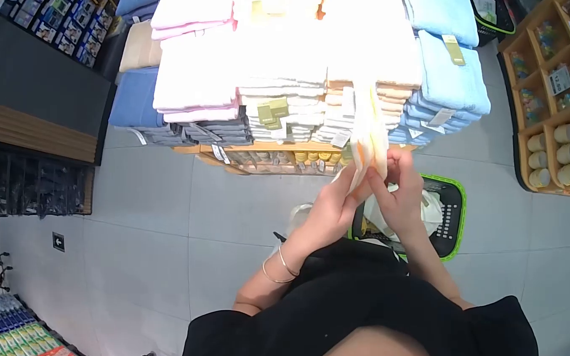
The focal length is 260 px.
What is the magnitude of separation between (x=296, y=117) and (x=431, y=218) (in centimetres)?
91.3

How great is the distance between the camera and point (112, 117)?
617 mm

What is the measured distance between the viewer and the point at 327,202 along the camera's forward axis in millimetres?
323

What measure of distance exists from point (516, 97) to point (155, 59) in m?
2.204

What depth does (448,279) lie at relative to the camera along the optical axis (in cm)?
33.8

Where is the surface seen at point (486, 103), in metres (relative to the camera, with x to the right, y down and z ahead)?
(0.445, -0.179, 0.436)

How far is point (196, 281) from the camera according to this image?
156.1cm

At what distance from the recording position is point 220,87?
0.513 m

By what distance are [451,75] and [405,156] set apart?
30.4 cm

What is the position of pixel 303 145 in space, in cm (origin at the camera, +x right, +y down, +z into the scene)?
(6.1, -10.9, 85.5)

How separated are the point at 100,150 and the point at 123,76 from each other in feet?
5.283

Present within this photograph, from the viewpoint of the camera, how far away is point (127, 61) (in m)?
0.634

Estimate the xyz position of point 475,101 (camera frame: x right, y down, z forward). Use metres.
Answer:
(0.408, -0.178, 0.433)

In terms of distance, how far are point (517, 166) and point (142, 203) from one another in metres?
2.804

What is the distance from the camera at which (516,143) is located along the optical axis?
1294 millimetres

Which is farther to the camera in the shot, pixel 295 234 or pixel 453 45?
pixel 453 45

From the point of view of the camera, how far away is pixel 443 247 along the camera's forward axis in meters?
1.042

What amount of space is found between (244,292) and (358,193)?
249 mm

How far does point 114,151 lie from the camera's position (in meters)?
1.743
